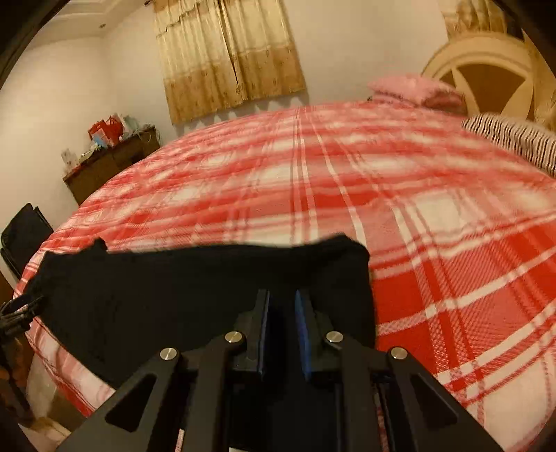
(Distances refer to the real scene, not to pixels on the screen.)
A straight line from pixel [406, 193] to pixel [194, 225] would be 233 millimetres long.
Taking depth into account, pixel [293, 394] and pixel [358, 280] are 76 millimetres apart.
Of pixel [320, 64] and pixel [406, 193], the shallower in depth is pixel [406, 193].
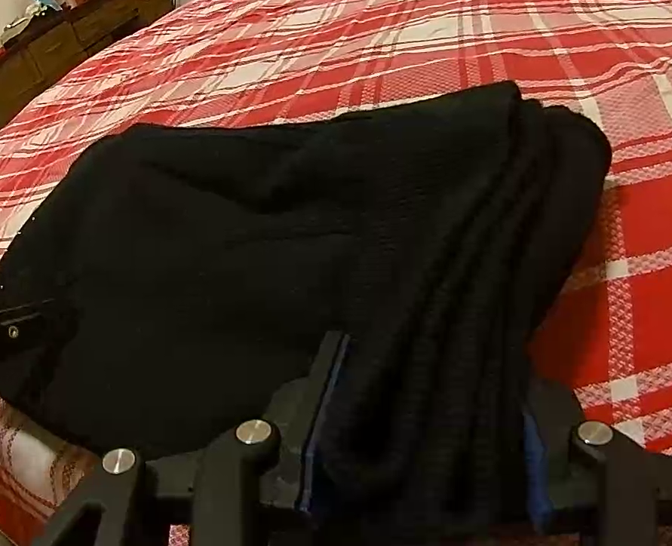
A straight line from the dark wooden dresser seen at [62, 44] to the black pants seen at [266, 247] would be 2229 millimetres long.
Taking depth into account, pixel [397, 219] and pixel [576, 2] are 282 millimetres apart.
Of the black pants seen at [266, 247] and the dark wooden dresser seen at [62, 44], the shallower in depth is the black pants.
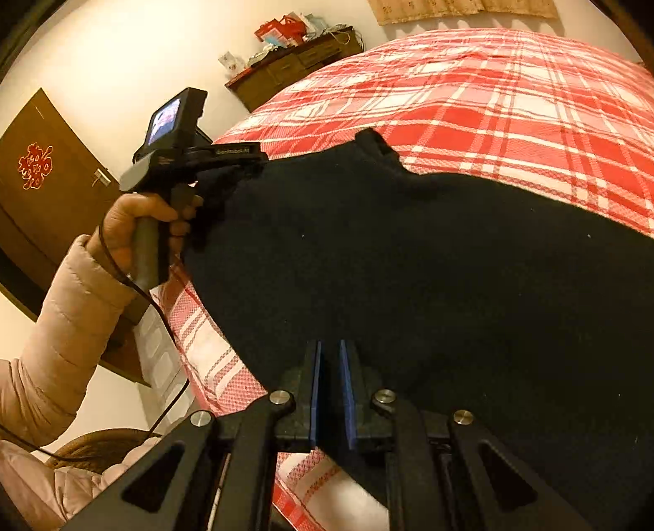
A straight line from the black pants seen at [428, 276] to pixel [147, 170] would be 222 millimetres long.
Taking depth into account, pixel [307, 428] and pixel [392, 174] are 146 millimetres apart.
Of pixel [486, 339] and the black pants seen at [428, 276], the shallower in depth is pixel [486, 339].
